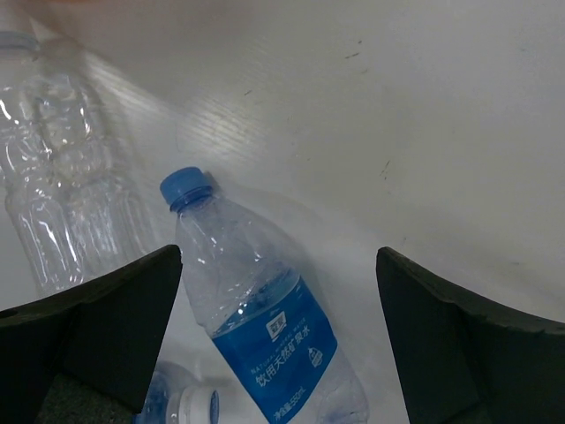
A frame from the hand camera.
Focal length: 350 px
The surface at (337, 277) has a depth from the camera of 0.263 meters.
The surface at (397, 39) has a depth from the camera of 0.246 meters.
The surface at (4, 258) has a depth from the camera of 0.272 meters.
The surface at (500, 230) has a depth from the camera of 0.254 meters.
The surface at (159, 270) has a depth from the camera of 0.127 meters.
